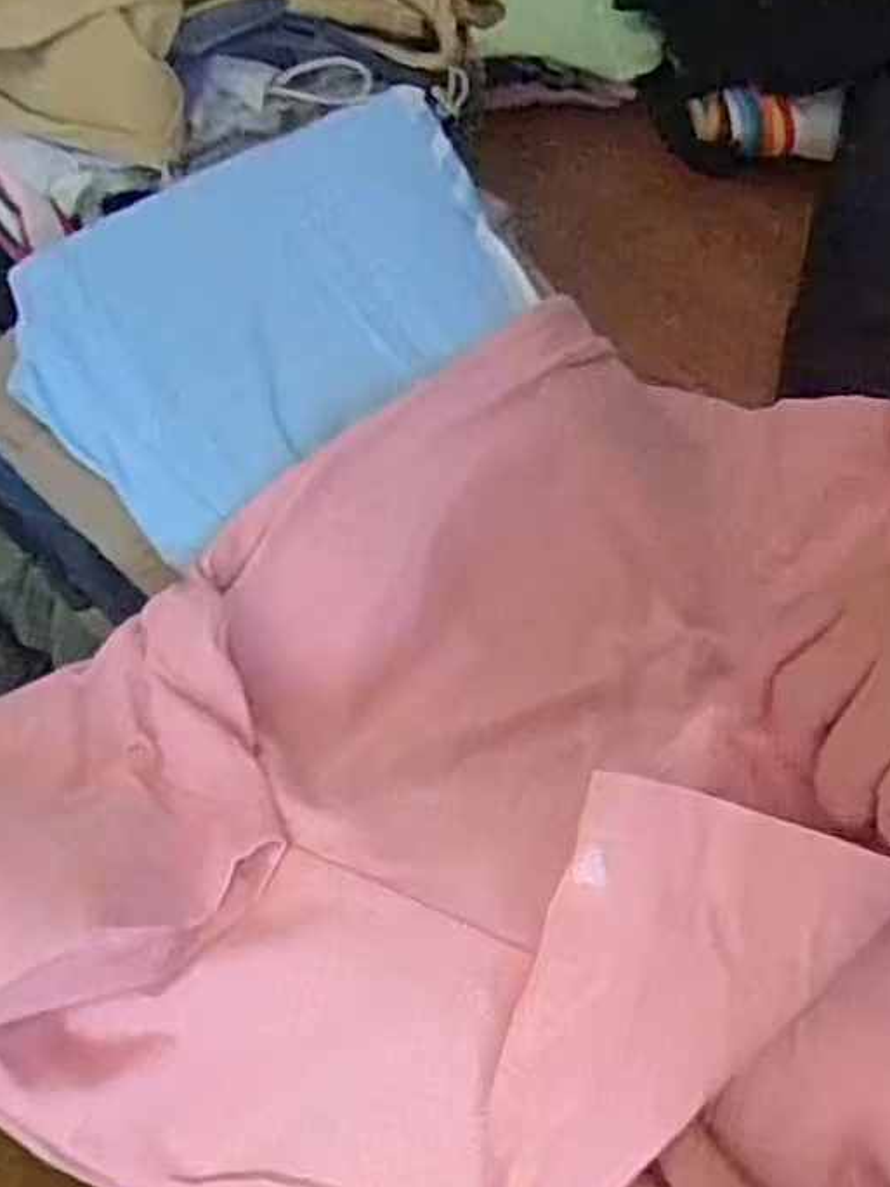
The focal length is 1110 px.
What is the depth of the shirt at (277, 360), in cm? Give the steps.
Edge pixels: (60, 444), (455, 146)
True span ≈ 22.0 cm
Span in pixels = √((455 - 60)² + (444 - 146)²) = 495 px
Depth = focal length · true span / span in pixels = 1110 · 22.0 / 495 = 49.3 cm
